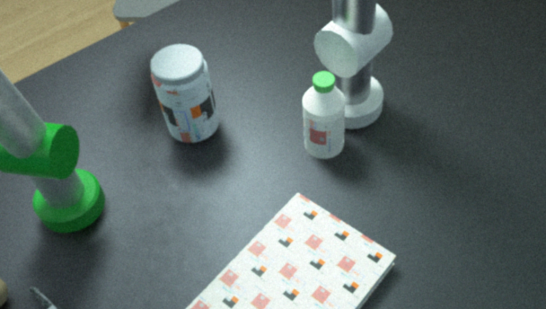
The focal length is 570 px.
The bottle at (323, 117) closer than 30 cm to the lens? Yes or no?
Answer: no
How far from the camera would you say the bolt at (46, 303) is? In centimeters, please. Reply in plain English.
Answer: The z-distance from the camera to the bolt at (46, 303) is 75.1 cm.
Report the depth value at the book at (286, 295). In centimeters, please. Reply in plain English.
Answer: Measured from the camera, the book at (286, 295) is 71.8 cm away.
